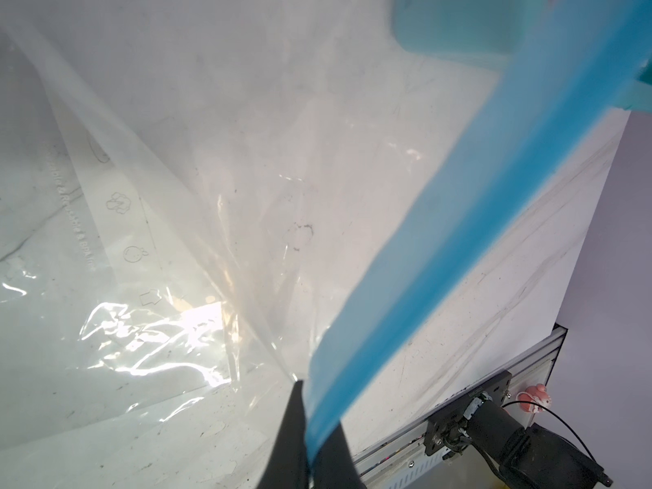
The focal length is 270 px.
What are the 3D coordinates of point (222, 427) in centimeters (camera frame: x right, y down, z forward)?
(-8.2, 13.5, 21.5)

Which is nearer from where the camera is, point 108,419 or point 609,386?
point 108,419

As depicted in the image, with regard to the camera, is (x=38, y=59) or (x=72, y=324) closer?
(x=38, y=59)

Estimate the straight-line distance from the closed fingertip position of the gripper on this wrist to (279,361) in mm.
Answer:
141

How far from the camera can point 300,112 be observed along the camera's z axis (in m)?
0.172

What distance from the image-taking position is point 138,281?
0.153 m

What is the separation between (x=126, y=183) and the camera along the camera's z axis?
0.137 m

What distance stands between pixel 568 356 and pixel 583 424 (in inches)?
5.60

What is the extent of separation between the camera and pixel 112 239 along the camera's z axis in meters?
0.141

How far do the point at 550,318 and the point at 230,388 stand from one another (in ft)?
1.935

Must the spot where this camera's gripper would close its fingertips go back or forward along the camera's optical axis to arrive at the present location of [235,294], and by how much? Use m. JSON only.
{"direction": "forward", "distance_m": 0.092}

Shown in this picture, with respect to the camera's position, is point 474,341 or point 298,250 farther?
point 474,341

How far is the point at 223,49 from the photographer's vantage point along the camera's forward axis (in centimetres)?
14.1

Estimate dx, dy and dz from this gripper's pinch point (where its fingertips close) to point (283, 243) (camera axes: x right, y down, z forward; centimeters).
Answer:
(-2.6, -5.1, 9.9)

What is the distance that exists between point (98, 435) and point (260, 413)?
0.111 m

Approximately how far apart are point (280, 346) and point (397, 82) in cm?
20.9

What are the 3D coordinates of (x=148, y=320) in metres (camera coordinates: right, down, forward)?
(-0.108, 0.043, 0.163)

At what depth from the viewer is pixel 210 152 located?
0.500 ft

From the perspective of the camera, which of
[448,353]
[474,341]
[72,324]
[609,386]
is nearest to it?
[72,324]

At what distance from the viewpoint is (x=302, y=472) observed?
2.40 inches

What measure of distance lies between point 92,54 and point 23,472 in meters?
0.217

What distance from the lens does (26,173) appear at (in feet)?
0.383

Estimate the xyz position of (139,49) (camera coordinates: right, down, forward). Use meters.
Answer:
(-0.088, -0.086, 0.124)

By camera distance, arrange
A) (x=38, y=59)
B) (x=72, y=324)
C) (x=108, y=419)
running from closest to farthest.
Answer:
(x=38, y=59) < (x=72, y=324) < (x=108, y=419)

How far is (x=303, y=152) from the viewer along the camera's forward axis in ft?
0.594

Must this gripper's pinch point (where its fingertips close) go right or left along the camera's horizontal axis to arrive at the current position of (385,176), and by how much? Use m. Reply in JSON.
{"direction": "right", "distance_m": 0.052}

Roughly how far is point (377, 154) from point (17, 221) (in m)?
0.211
